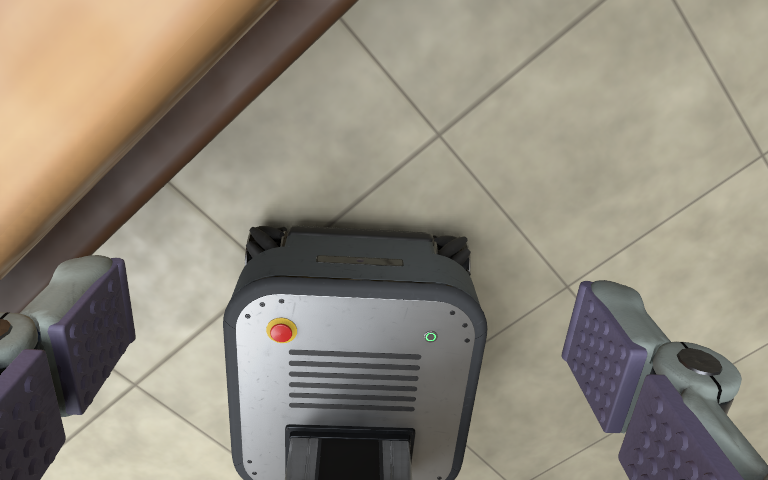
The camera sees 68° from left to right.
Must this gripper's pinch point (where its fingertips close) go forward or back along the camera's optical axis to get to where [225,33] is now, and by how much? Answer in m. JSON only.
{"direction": "back", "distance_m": 0.024}

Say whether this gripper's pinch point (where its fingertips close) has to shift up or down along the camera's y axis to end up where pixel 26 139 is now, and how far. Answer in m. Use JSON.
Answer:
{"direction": "up", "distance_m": 0.037}

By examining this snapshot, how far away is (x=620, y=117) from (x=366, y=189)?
0.46 m

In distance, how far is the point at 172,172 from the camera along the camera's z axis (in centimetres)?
18.7

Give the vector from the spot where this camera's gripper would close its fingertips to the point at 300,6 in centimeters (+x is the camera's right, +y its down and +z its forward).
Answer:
(-1.7, -8.3, 2.5)

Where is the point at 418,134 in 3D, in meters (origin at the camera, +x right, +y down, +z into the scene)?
(0.060, -0.185, 0.995)

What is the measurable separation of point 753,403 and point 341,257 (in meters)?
1.06

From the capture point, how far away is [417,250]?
95.9 centimetres

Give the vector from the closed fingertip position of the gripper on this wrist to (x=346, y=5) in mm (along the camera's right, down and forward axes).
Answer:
(-4, -85, 26)

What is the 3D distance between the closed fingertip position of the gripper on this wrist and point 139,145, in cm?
9.4

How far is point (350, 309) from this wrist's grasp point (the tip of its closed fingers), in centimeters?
73.0

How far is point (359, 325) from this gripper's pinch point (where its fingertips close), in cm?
74.6

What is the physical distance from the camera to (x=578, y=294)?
136mm

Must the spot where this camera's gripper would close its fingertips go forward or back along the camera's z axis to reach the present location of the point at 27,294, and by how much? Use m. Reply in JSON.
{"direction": "forward", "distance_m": 0.066}

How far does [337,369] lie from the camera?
2.997 feet

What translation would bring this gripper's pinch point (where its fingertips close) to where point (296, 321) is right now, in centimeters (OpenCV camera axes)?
(-12.7, 10.8, 73.0)

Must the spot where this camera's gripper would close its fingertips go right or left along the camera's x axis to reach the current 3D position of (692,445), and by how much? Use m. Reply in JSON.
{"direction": "right", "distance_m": 0.057}

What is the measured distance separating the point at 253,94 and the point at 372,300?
693 millimetres

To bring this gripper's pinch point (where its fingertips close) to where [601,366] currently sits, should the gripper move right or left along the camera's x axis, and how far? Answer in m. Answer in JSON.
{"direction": "right", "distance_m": 0.054}

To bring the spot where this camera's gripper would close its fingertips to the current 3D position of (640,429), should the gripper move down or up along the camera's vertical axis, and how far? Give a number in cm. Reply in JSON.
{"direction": "down", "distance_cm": 1.9}
